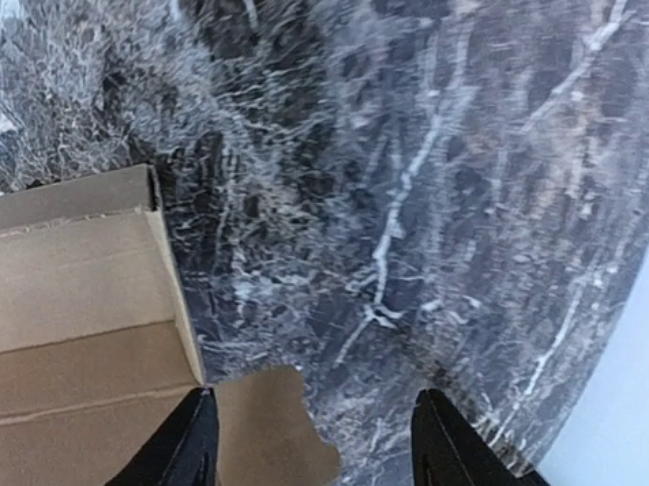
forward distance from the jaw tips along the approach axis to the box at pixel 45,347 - 8.7 centimetres
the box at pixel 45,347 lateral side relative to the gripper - left
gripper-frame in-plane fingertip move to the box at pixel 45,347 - 14.5 centimetres to the left, 8.6 centimetres down
